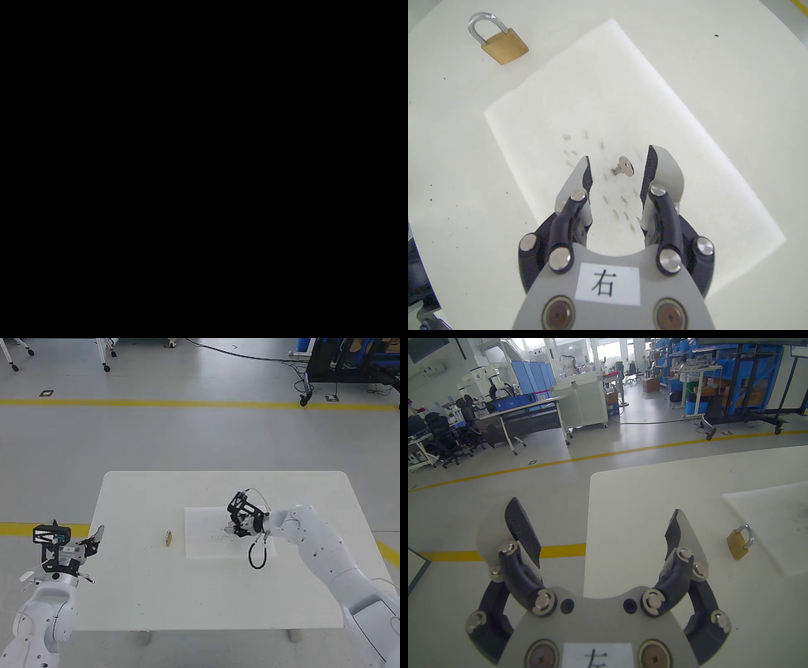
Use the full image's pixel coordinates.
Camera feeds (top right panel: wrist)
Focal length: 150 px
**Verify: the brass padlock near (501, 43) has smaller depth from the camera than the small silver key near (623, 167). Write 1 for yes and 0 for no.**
0

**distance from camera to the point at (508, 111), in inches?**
7.1in

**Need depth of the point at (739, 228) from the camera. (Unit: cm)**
12.4cm

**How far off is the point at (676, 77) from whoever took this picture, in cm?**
15.1cm

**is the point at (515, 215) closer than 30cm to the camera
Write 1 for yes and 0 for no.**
1

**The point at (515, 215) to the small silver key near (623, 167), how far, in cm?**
13.1cm

